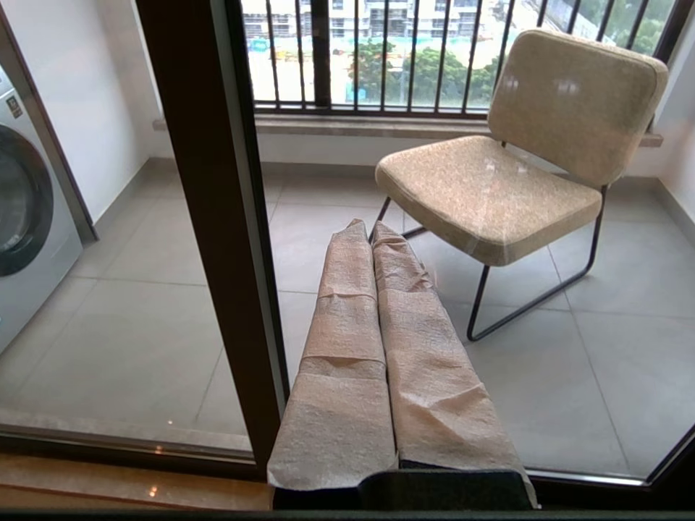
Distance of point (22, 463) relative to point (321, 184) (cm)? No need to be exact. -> 150 cm
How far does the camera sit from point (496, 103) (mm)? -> 1744 mm
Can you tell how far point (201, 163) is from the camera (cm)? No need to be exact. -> 60 cm
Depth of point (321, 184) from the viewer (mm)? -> 2149 mm
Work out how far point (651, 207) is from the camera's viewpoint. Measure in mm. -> 2015 mm
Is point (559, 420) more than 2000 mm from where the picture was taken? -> Nope
